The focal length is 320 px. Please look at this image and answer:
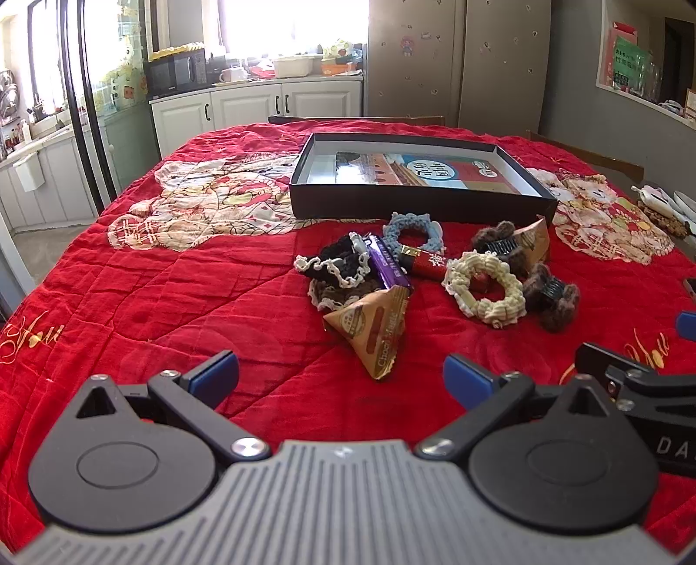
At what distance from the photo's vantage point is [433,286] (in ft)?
0.864

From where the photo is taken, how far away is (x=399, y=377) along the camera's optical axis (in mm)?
195

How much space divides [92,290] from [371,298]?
0.278 meters

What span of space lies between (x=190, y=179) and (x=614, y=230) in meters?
0.660

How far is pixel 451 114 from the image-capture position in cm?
134.9

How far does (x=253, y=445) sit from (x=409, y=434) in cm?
13.0

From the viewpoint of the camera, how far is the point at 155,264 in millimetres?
291

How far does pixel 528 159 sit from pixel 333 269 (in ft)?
1.800

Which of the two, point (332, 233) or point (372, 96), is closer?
point (332, 233)

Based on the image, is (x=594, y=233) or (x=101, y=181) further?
(x=101, y=181)

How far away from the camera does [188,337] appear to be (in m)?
0.220

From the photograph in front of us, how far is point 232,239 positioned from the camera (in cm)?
32.1

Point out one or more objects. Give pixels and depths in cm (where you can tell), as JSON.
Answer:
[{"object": "red quilt", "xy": [152, 304], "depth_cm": 24.8}, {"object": "black box", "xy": [417, 183]}, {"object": "brown snack packet", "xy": [373, 326], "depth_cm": 19.7}]

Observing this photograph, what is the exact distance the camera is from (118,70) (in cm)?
133.7

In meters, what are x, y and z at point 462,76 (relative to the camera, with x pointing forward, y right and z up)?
(1.228, 0.547, 0.930)

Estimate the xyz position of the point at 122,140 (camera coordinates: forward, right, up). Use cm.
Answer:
(160.1, -145.0, 88.7)

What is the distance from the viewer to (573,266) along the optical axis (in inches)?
11.28

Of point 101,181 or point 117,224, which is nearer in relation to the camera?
point 117,224
